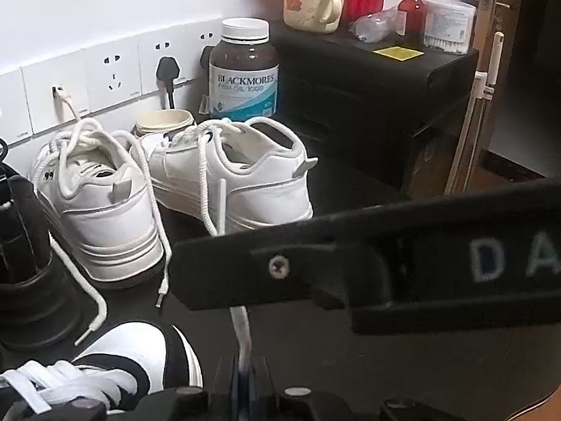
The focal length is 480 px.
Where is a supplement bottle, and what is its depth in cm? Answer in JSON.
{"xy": [244, 69], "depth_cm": 62.8}
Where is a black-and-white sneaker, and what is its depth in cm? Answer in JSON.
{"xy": [128, 357], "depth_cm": 26.4}
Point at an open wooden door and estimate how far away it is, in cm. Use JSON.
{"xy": [487, 14], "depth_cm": 125.6}
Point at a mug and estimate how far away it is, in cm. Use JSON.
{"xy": [315, 2], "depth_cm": 61.5}
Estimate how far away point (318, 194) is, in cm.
57.5
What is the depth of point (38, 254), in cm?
35.8
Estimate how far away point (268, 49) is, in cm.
63.4
